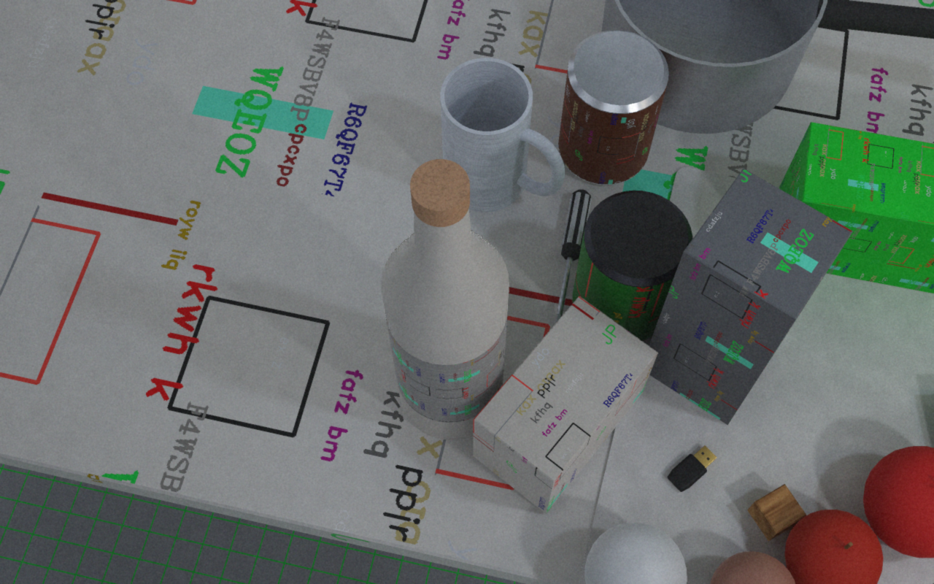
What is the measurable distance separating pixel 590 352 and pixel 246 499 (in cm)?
26.7

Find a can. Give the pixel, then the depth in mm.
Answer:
(631,258), 763 mm

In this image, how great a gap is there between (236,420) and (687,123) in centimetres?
42.8

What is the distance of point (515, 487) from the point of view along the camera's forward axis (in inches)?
31.58

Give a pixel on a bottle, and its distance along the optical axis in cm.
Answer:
(445, 307), 64.0 cm

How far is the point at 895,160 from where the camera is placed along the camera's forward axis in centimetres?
80.7

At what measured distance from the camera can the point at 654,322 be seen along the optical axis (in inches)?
32.47

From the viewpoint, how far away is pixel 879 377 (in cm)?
84.3

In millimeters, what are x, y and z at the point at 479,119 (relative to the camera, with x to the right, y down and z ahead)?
(10, -136, 899)

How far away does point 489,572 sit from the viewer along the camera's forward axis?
0.80 meters

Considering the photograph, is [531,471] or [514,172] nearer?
[531,471]

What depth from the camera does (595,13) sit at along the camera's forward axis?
3.242 ft

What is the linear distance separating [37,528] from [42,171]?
0.96 m

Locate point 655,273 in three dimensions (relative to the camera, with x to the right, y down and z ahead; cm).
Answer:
(12.6, -1.2, 75.8)

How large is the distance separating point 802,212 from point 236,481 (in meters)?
0.43

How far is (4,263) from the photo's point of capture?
0.89m

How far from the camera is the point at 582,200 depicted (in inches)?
35.13

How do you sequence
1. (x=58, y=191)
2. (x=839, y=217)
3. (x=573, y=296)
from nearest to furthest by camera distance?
1. (x=839, y=217)
2. (x=573, y=296)
3. (x=58, y=191)

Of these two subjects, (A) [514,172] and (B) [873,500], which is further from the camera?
(A) [514,172]
